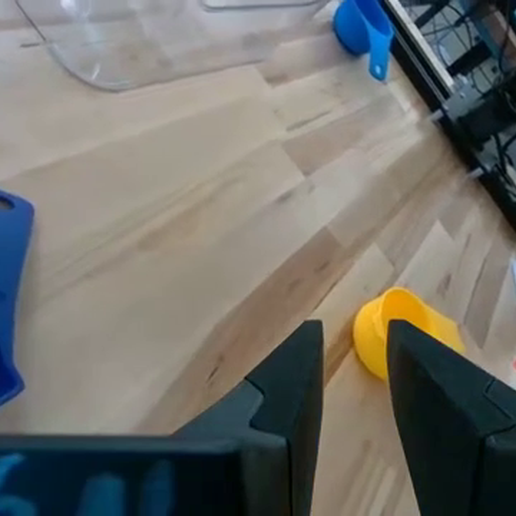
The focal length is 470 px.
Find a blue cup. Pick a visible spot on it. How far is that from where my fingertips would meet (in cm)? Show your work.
Where the fingertips would meet: at (361, 343), depth ≈ 11.0 cm
Blue cup: at (364, 30), depth ≈ 57.3 cm
Forward = object depth - fingertip depth = 57.3 - 11.0 = 46.3 cm
Right of the fingertips ≈ 4.8 cm
Down from the fingertips ≈ -30.6 cm
Straight-line distance = sqrt(forward^2 + right^2 + down^2) = sqrt(46.3^2 + 4.8^2 + (-30.6)^2) = 55.7 cm
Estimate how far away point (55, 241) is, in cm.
25.3
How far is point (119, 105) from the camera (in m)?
0.32
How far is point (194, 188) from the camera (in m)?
0.33
